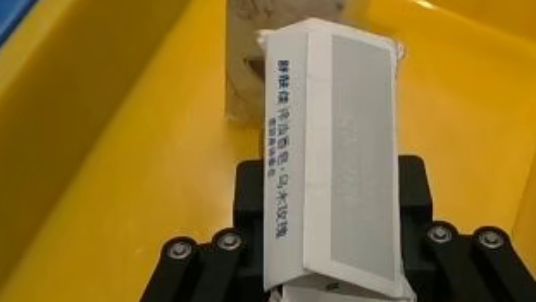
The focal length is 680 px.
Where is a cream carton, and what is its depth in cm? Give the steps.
Location: (333, 154)
Edges: (266, 175), (396, 167)
Apparent size = √((396 - 266)² + (175 - 167)²) = 130 px
Physical size ≈ 2.9 cm
Distance = focal length × physical size / apparent size = 680 × 2.9 / 130 = 15.2 cm
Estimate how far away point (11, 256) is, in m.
0.230
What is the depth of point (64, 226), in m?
0.244
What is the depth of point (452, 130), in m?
0.264
